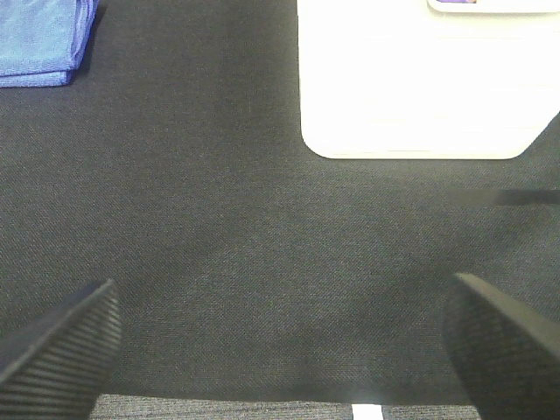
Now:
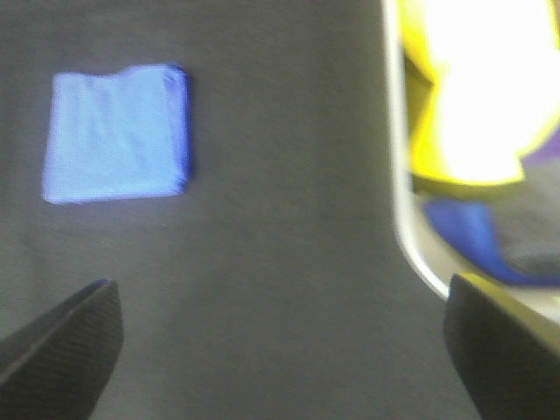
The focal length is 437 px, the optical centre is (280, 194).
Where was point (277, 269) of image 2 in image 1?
[165, 152]
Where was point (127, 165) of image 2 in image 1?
[11, 52]
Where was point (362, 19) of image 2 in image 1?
out of view
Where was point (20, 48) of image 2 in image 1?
out of view
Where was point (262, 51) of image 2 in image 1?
out of view
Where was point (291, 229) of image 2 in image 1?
[186, 119]
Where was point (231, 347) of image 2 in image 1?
[94, 225]
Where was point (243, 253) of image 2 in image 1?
[128, 138]
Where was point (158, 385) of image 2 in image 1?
out of view
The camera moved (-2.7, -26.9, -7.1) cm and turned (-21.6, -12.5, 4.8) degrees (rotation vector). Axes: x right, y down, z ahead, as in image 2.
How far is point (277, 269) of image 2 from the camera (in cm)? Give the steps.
Match in image 1: (165, 152)
Lens distortion: small
Corrected for the turn = (165, 152) rotated by (21.6, 12.5, -4.8) degrees = (246, -18)
Parallax in y = -18 − 269 = -287 px
Pixels from centre = -18 − 194 = -212 px
Depth = (focal length × move down − pixels from centre × move ahead) / parallax = (437 × (-26.9) − (-212) × (-7.1)) / (-287) = (-11755.3 − 1505.2) / (-287) = -13260.5 / (-287) = 46.2 cm
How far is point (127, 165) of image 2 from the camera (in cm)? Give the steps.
Match in image 1: (11, 52)
Lens distortion: small
Corrected for the turn = (11, 52) rotated by (21.6, 12.5, -4.8) degrees = (72, -111)
Parallax in y = -111 − 165 = -276 px
Pixels from centre = -111 − 194 = -305 px
Depth = (focal length × move down − pixels from centre × move ahead) / parallax = (437 × (-26.9) − (-305) × (-7.1)) / (-276) = (-11755.3 − 2165.5) / (-276) = -13920.8 / (-276) = 50.4 cm
